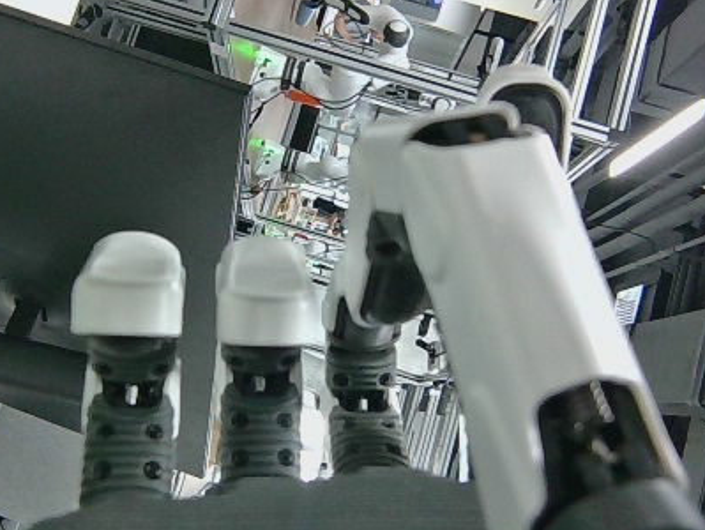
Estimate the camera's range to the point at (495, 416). It's 99 mm away.
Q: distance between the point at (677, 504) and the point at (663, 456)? About 7 mm.
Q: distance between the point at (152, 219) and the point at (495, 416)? Looks like 487 mm.
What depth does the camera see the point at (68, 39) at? Approximately 473 mm.
